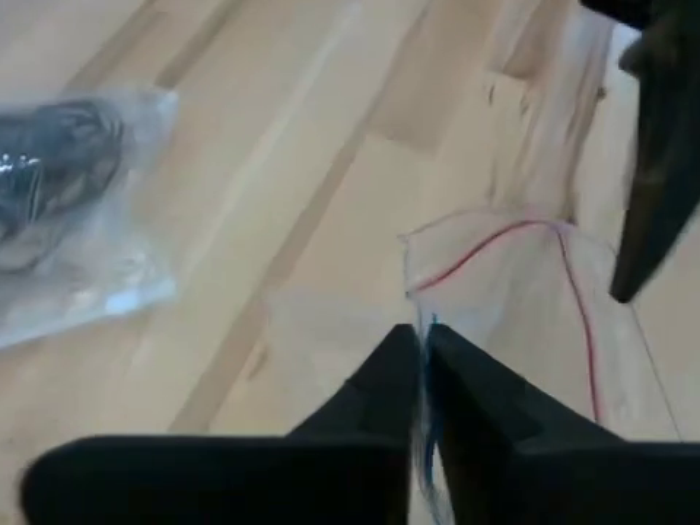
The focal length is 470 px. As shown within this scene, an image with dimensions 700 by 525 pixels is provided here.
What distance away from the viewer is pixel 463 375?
0.248 feet

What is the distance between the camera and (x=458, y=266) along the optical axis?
24.4 cm

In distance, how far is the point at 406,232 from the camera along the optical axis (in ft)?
0.823

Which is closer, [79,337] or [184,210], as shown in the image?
[79,337]

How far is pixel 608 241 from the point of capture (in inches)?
10.02

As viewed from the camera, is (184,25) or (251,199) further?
(184,25)

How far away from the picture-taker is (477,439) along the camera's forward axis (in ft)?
0.204

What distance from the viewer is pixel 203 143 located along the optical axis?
0.269m

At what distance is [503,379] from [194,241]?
20.0 centimetres

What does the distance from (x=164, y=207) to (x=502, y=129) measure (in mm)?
200

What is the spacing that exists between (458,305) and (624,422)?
0.305 feet

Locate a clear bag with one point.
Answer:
(522, 328)

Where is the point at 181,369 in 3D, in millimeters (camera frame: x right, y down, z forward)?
(-76, 49, 216)

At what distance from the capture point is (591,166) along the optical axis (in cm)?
27.6

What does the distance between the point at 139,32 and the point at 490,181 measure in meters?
0.239

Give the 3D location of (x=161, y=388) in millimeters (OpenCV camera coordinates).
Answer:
(-84, 56, 211)

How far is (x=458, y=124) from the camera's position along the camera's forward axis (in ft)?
0.931

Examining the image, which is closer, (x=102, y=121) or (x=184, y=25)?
(x=102, y=121)
